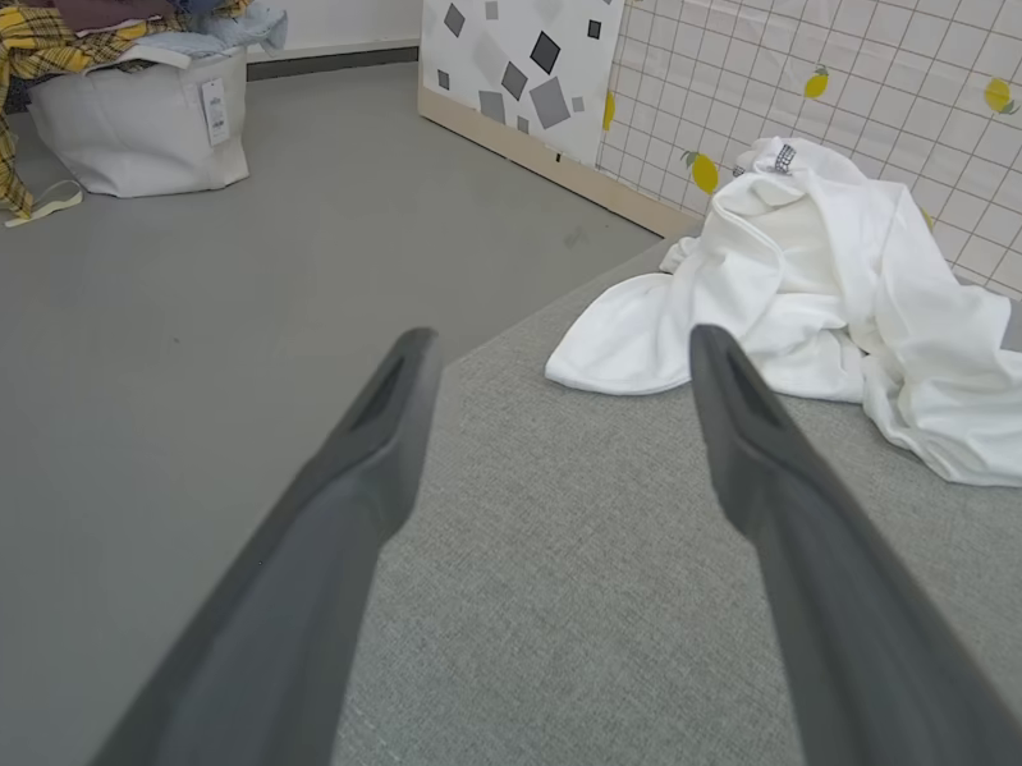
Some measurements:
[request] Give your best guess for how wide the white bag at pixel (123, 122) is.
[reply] about 21.9 centimetres
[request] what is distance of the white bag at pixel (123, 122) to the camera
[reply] about 102.8 centimetres
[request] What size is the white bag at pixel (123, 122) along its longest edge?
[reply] about 33.7 centimetres
